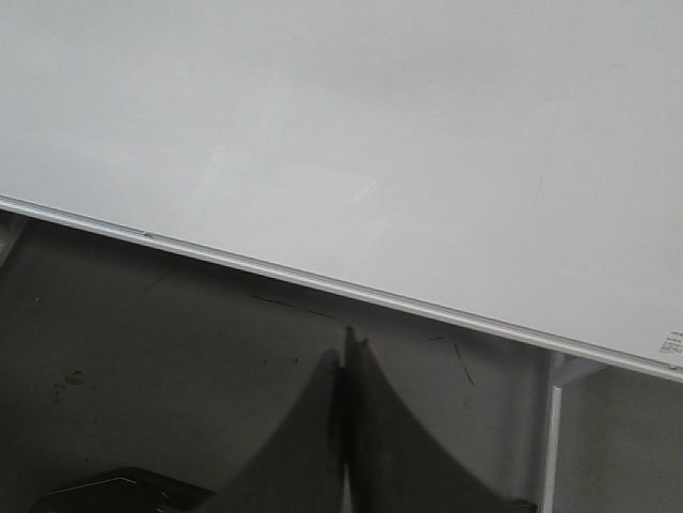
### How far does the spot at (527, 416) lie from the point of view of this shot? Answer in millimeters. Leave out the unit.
1119

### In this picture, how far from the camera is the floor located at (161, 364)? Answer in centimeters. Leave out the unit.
116.6

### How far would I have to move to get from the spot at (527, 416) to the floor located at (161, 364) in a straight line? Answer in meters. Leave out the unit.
0.797

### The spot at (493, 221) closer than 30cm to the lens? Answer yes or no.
no

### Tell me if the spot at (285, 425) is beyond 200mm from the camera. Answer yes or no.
no

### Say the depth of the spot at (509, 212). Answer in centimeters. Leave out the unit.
43.4

